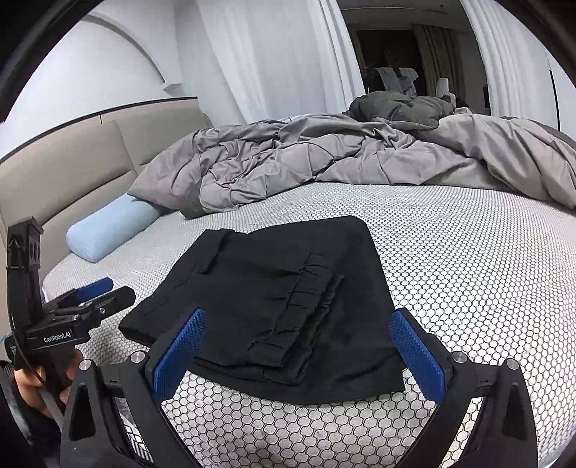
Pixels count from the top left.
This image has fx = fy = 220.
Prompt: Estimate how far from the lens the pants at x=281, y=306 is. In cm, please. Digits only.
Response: 20

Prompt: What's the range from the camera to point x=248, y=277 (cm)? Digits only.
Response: 25

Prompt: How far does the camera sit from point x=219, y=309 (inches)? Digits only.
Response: 8

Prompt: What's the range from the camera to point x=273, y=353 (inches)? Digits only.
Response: 6

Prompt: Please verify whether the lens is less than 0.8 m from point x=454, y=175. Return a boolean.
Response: True

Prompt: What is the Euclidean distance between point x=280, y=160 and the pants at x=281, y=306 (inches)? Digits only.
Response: 23

